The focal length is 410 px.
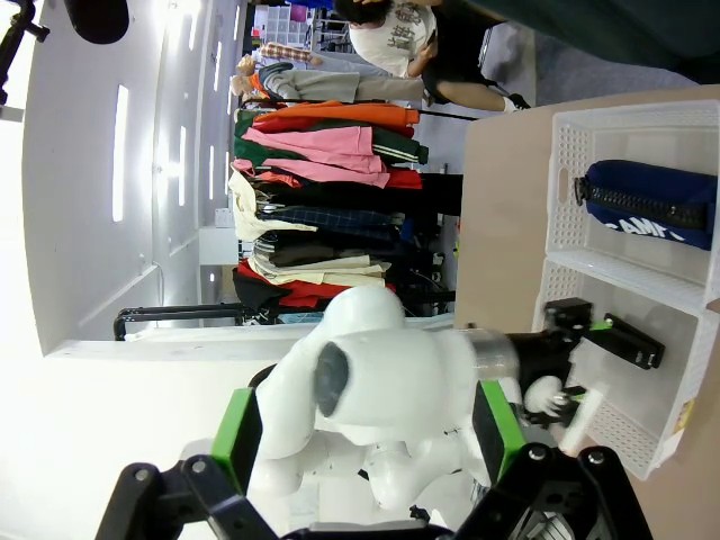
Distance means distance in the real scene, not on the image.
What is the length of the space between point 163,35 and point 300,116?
293.1 centimetres

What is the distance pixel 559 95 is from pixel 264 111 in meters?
1.409

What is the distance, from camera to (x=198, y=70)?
497.2 centimetres

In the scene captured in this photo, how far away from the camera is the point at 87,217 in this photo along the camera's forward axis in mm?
2161

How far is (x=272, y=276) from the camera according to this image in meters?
2.010

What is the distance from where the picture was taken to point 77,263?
6.614 ft

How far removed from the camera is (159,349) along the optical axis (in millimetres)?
1805

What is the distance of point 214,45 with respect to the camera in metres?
5.643

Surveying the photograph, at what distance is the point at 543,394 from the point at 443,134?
2.808 meters

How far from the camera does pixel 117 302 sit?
8.594 ft

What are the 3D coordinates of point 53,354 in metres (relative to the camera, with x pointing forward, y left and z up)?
(1.614, 1.552, -0.399)

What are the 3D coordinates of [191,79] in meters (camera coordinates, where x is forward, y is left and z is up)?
(4.684, 2.262, 2.616)

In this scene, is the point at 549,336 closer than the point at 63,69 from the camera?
Yes

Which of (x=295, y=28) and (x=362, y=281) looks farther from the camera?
(x=295, y=28)

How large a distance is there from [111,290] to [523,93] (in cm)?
294.3

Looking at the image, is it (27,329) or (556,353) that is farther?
(27,329)

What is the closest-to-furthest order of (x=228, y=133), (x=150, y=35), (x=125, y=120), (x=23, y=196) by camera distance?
(x=23, y=196)
(x=125, y=120)
(x=150, y=35)
(x=228, y=133)

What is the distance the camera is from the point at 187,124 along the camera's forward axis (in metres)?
4.632

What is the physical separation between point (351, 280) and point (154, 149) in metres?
2.697

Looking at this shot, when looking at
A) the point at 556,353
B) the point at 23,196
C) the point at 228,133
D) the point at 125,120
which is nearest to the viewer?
the point at 556,353

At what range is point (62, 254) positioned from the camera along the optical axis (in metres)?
1.839

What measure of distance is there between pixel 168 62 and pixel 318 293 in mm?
3337

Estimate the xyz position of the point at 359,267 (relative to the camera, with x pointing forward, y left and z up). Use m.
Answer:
(2.076, 0.011, 0.043)
